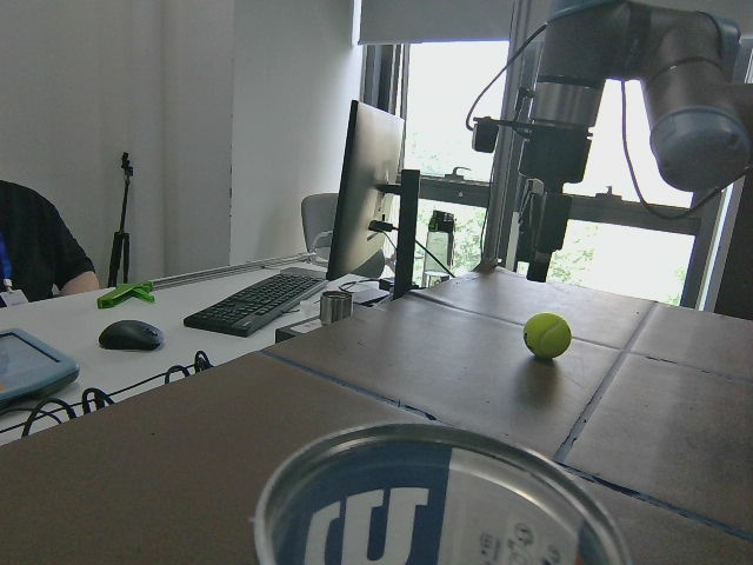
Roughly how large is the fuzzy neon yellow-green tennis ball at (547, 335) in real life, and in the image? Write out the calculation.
Physical size ~ 6.4 cm
Edge pixels: (524, 335), (571, 335)
Apparent size = 571 - 524 = 47 px
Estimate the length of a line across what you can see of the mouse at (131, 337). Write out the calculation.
Physical size ~ 5.4 cm
Edge pixels: (131, 320), (131, 350)
Apparent size = 350 - 320 = 30 px
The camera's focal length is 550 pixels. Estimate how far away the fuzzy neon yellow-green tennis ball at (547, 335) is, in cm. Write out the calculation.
Distance = focal length * physical size / apparent size = 550 * 6.4 / 47 = 74.9 cm
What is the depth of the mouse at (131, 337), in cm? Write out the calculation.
Distance = focal length * physical size / apparent size = 550 * 5.4 / 30 = 99.0 cm
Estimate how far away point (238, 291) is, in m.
1.290
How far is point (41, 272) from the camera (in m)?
1.433
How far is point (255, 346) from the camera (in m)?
1.016
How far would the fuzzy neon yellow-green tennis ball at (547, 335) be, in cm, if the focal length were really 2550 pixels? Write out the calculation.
Distance = focal length * physical size / apparent size = 2550 * 6.4 / 47 = 347.2 cm
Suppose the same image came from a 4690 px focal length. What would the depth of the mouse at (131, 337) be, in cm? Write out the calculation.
Distance = focal length * physical size / apparent size = 4690 * 5.4 / 30 = 844.2 cm
